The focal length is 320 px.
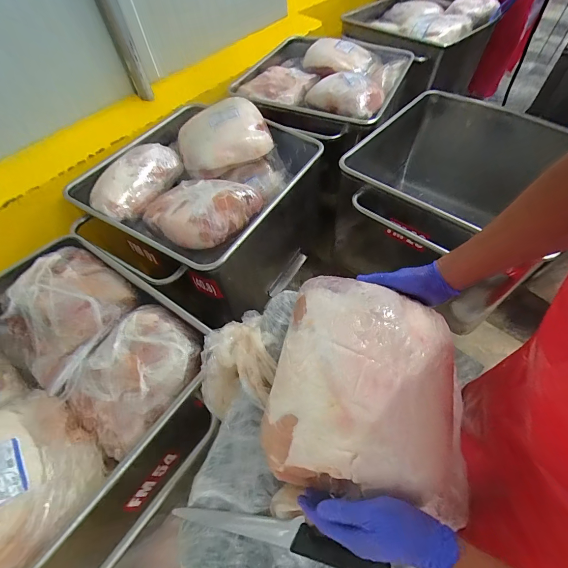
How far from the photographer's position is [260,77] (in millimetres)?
1325

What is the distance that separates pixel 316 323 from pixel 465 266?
245 millimetres

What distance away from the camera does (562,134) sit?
1.126m

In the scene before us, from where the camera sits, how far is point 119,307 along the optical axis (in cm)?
78.9

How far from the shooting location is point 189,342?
73.0 centimetres

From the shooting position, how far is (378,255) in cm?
173.7

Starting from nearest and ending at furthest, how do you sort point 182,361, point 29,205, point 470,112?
point 182,361 → point 29,205 → point 470,112

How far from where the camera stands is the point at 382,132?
3.668 feet

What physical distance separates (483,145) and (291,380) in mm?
1316

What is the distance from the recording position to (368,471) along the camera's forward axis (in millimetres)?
390

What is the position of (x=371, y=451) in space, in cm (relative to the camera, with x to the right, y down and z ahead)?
(10.9, 20.7, 39.1)

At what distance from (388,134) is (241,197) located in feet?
2.042

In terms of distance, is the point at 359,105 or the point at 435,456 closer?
the point at 435,456

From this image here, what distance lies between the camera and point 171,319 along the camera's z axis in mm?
769

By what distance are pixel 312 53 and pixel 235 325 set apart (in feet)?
4.290

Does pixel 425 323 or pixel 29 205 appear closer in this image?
pixel 425 323

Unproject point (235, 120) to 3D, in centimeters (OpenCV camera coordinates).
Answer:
(-16.6, -55.6, 107.5)

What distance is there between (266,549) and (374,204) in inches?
36.98

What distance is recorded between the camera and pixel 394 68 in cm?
133.7

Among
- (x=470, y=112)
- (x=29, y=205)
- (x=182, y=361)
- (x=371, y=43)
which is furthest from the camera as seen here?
(x=371, y=43)

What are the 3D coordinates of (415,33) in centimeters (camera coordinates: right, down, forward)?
(59.8, -114.0, 143.7)

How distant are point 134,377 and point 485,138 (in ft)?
4.808

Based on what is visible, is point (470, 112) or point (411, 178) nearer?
point (470, 112)
